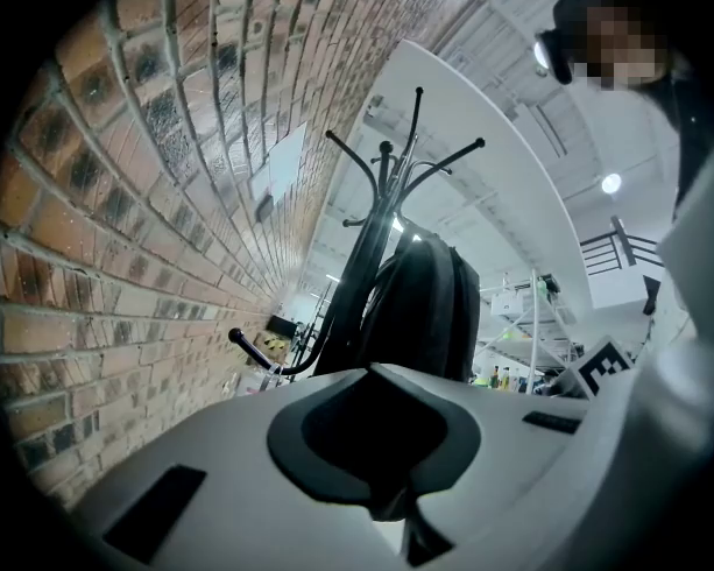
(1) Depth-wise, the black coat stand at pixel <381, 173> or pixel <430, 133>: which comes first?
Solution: black coat stand at pixel <381, 173>
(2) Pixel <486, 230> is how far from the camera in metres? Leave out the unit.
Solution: 1.871
